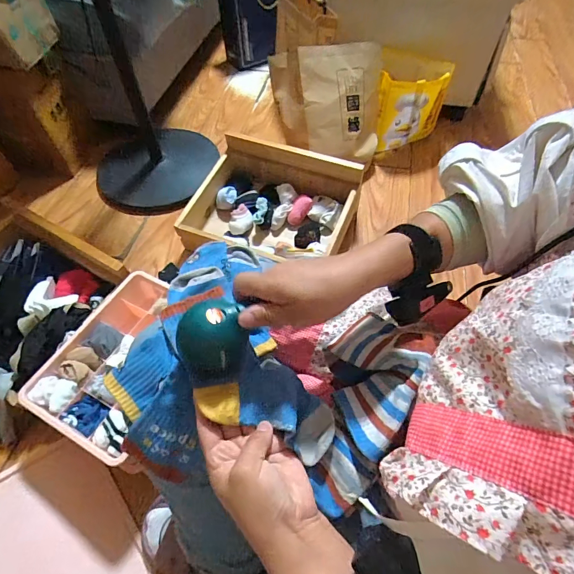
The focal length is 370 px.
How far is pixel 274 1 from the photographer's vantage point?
5.113ft

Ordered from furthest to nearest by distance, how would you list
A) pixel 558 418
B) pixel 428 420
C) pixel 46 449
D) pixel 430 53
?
1. pixel 430 53
2. pixel 46 449
3. pixel 428 420
4. pixel 558 418

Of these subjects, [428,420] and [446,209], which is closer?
[428,420]

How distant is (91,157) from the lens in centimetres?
116.1

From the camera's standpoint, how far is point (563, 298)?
20.8 centimetres

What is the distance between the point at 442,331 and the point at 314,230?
22.99 inches

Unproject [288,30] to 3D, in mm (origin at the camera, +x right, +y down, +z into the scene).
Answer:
(4, -849, 1205)

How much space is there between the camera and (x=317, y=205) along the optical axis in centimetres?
99.0

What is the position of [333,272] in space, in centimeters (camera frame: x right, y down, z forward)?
(4.2, -1.3, 33.7)

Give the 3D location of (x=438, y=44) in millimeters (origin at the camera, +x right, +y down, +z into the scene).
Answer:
(485, -776, 1161)

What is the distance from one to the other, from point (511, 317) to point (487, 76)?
135.7 centimetres

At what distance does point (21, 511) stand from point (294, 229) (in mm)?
799

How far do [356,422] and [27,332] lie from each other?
0.676 metres

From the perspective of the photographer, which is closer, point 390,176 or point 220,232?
point 220,232

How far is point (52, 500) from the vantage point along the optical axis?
65.9 centimetres

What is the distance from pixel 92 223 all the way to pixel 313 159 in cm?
67.6

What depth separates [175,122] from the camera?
137.5 cm

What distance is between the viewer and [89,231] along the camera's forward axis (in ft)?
3.562

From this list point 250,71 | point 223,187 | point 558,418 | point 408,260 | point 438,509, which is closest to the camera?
point 558,418

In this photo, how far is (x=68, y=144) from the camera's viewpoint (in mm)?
1117

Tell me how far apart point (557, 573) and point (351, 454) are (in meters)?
0.193

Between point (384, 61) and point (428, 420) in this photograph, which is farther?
point (384, 61)

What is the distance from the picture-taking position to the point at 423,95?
103.9cm
